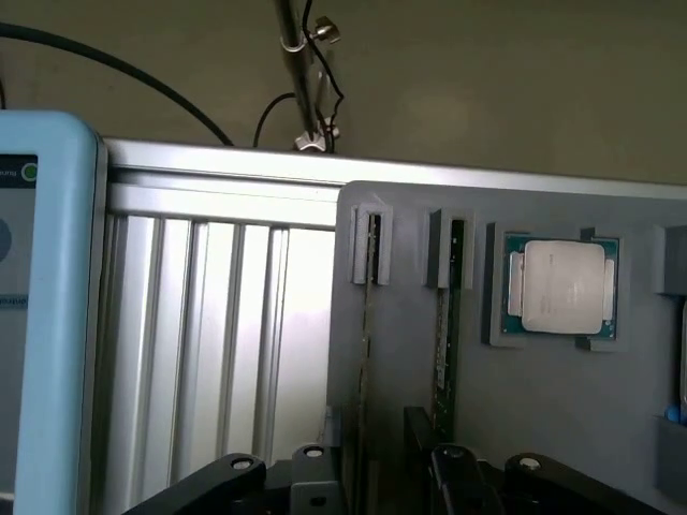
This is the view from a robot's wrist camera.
(1) how far apart the spot at pixel column 409, row 133 and the spot at pixel column 575, row 294
[centimeters] Digits only.
Solution: 95.7
(2) Depth estimate for the spot at pixel column 605, row 90, please. [centimeters] Digits only.
Solution: 110.5
(3) For this photo, is the spot at pixel column 575, row 294 or the spot at pixel column 409, row 133 closer to the camera?
Solution: spot at pixel column 575, row 294
(4) The spot at pixel column 196, row 232 is how far from the camera (centimeters)? Digits only.
Solution: 21.1
(5) Need the camera-distance difference: the spot at pixel column 581, row 39 minus the spot at pixel column 261, row 394. [centimeters] Digits only.
Solution: 90.1
(6) Checking: how far is the spot at pixel column 634, row 104 from my camera right now (centimeters)? Digits only.
Solution: 110.4
